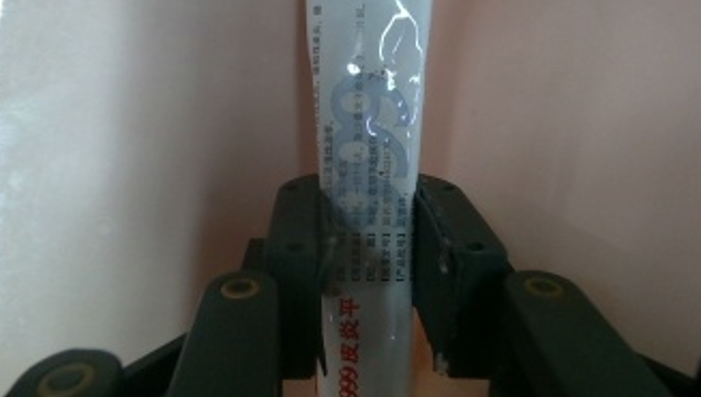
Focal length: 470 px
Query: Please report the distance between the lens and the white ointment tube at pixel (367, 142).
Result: 9.2 centimetres
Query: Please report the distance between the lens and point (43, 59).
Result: 9.8 centimetres
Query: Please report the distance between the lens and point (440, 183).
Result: 10.5 centimetres
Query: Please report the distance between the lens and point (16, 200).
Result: 10.2 centimetres
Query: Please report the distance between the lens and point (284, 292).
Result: 7.6 centimetres
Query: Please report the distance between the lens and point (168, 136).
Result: 11.3 centimetres
